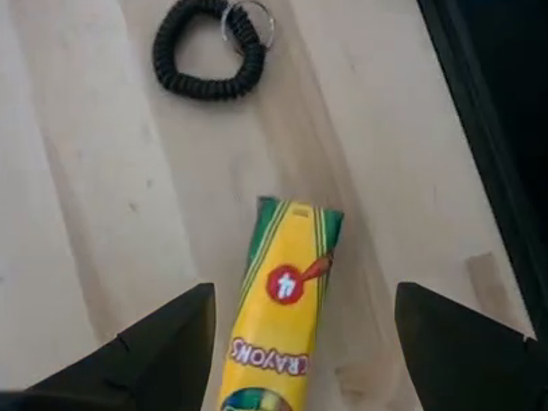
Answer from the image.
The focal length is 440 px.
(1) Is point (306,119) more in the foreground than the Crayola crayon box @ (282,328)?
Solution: no
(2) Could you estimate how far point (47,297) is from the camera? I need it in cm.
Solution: Looking through the camera, point (47,297) is about 17.2 centimeters away.
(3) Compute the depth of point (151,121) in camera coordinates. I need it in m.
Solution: Point (151,121) has a depth from the camera of 0.191 meters.
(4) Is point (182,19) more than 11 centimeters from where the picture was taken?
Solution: yes
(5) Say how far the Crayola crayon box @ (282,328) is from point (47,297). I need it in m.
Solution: From the Crayola crayon box @ (282,328) to point (47,297) it is 0.095 meters.
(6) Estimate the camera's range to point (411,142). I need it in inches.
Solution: Seen from the camera, point (411,142) lies at a depth of 8.3 inches.
